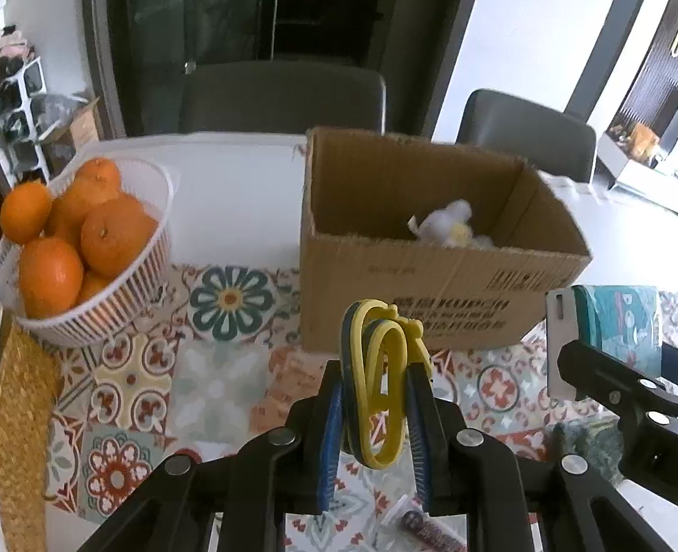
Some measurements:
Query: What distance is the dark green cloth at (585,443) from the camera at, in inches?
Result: 9.8
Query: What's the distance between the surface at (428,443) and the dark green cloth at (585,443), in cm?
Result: 31.2
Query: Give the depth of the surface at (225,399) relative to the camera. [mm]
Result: 288
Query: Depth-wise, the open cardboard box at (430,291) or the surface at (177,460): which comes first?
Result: surface at (177,460)
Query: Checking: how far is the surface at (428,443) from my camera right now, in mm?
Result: 71
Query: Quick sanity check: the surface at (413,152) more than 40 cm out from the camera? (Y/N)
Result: N
